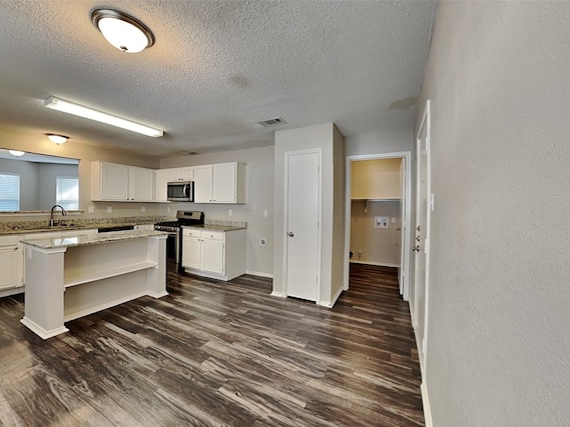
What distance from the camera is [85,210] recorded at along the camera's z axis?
4.41m

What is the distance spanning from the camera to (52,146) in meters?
3.96

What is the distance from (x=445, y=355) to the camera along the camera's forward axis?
1039 mm

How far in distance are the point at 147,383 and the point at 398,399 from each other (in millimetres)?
1773

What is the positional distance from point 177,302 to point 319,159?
2.64m

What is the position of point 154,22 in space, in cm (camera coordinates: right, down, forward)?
(-80, -118, 147)

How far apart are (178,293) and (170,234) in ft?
4.63

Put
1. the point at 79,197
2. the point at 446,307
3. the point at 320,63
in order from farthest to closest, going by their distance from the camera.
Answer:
the point at 79,197 > the point at 320,63 > the point at 446,307

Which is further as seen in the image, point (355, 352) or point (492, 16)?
point (355, 352)

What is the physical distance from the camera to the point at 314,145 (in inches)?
122

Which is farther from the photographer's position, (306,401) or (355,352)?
(355,352)

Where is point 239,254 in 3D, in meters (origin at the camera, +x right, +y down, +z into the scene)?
(-0.82, 0.76, 4.33)

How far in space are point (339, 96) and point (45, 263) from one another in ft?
10.7

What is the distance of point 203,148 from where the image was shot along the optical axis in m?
4.50

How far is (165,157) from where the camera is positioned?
5.50 m

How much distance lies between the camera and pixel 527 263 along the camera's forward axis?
1.43 ft

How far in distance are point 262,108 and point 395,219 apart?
11.8 ft

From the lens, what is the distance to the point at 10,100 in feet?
8.36

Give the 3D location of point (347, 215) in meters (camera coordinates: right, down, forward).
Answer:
(0.97, 0.03, 3.59)

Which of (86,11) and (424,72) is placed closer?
(86,11)

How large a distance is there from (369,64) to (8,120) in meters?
4.41

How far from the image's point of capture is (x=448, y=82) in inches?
43.1

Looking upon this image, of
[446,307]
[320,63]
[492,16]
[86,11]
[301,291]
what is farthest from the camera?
[301,291]
